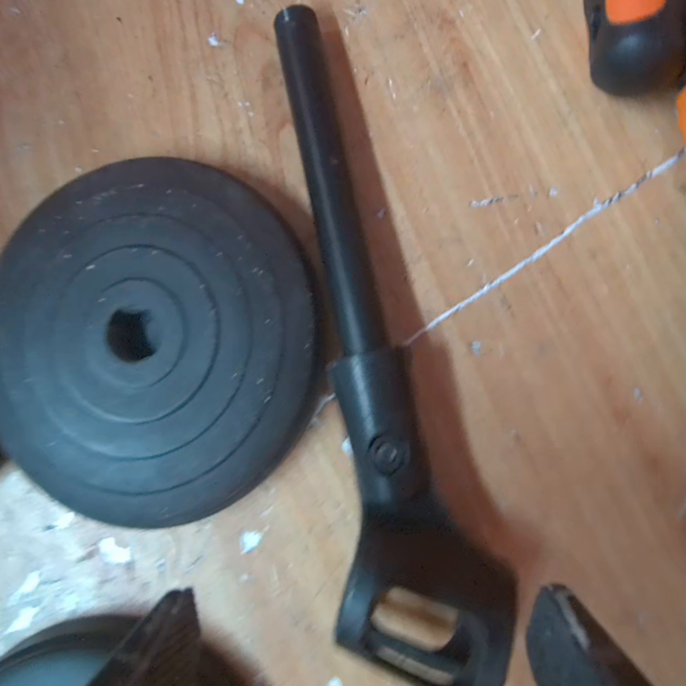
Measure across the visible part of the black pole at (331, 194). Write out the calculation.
Physical size ≈ 11.3 cm
Opposite edges: (291, 6), (366, 353)
Apparent size = √((366 - 291)² + (353 - 6)²) = 355 px
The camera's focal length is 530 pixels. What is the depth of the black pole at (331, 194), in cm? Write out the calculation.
Distance = focal length × physical size / apparent size = 530 × 11.3 / 355 = 16.9 cm
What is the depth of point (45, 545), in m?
0.18
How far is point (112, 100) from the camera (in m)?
0.19
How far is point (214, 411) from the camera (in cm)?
15.9
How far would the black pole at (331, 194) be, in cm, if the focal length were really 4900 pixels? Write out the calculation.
Distance = focal length × physical size / apparent size = 4900 × 11.3 / 355 = 156.0 cm
